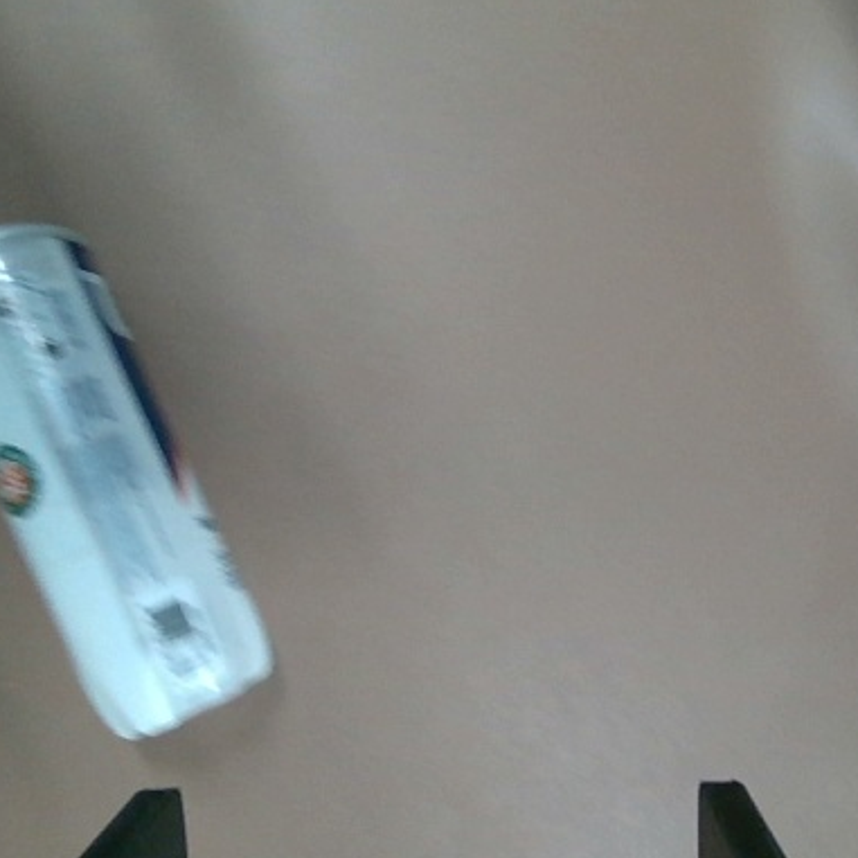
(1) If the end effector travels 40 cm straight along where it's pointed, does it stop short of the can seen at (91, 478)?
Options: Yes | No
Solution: No
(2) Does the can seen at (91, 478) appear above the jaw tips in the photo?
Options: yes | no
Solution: yes
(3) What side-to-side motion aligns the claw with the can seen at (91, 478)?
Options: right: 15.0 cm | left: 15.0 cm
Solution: left: 15.0 cm
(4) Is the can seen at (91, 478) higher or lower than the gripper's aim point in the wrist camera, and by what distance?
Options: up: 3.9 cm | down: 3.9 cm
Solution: up: 3.9 cm
